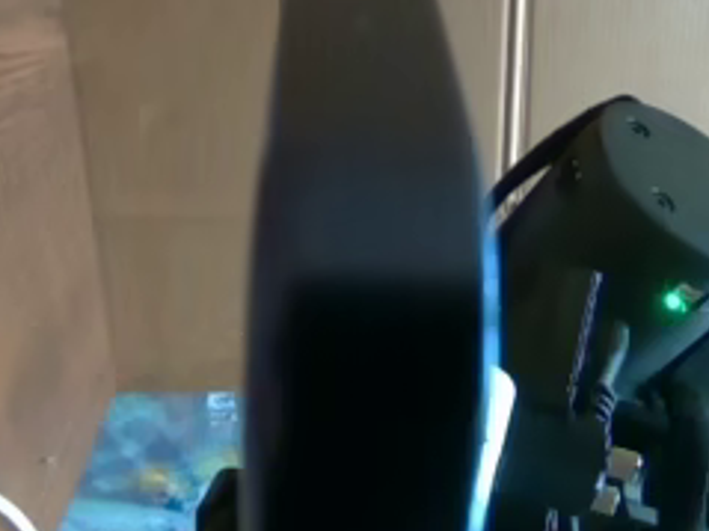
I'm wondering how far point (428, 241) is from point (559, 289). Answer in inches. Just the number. 7.7
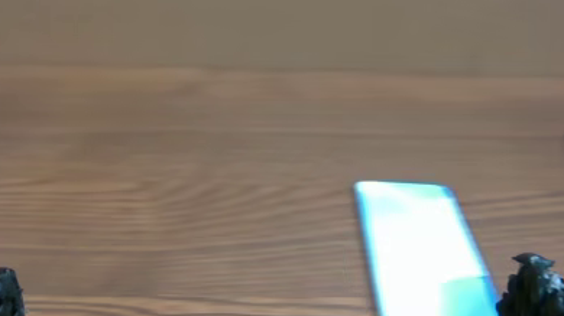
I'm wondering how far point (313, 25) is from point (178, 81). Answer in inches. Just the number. 7.2
